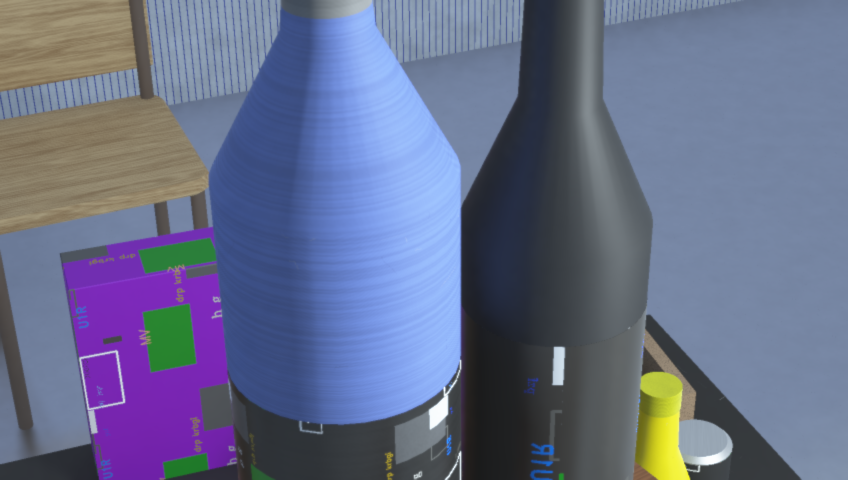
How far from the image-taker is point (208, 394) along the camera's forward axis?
1242 mm

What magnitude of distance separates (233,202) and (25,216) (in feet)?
7.165

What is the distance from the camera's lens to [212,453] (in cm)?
127.4

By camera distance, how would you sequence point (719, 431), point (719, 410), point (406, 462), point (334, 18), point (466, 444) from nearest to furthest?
point (334, 18) → point (406, 462) → point (466, 444) → point (719, 431) → point (719, 410)

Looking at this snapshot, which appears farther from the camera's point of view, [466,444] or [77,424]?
[77,424]

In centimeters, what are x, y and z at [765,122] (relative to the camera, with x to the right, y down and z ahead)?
(91.1, -31.4, 387.5)

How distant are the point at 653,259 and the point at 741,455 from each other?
201.7cm

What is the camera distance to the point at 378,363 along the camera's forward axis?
49.9 cm

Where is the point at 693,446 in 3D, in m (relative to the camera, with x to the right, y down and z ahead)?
(0.202, 0.155, 1.091)

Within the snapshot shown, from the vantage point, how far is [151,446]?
124.9cm

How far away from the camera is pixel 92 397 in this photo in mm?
1206

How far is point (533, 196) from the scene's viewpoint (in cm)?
53.7

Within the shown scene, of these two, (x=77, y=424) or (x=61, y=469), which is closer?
(x=61, y=469)

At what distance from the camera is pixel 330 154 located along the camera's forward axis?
46.9 cm

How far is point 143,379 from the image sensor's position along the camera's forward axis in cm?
121.3

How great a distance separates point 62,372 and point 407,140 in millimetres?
2587

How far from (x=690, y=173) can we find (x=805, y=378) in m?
0.869
